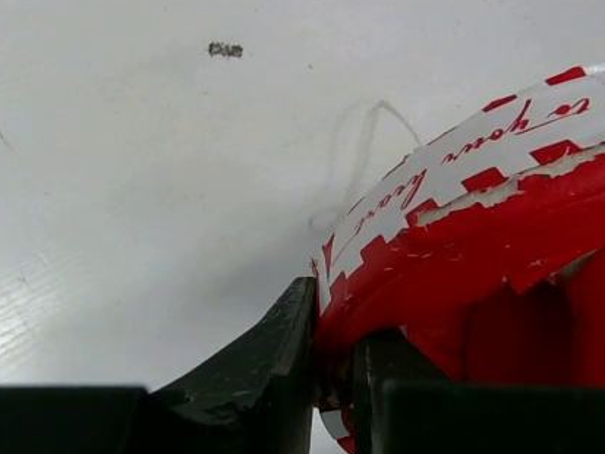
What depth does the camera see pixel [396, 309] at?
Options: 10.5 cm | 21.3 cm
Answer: 10.5 cm
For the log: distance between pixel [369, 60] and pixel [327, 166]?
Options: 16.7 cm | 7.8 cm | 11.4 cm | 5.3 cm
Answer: 11.4 cm
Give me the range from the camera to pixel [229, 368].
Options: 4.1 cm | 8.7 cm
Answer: 8.7 cm
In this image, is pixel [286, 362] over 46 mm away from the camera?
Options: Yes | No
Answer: Yes
